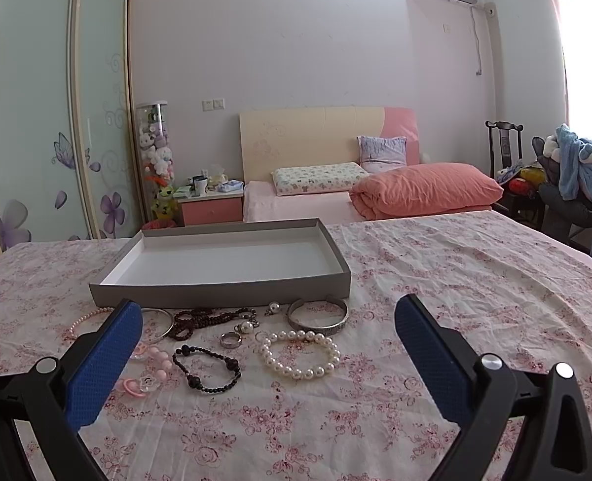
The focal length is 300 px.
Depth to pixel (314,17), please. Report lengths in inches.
I'd say 78.3 in.

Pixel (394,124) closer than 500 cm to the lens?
Yes.

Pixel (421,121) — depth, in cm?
Maybe 242.9 cm.

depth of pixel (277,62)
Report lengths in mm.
The depth is 2096 mm.

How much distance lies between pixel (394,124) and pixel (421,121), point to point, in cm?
They're about 33.7 cm apart.

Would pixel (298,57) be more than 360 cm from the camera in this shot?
No.

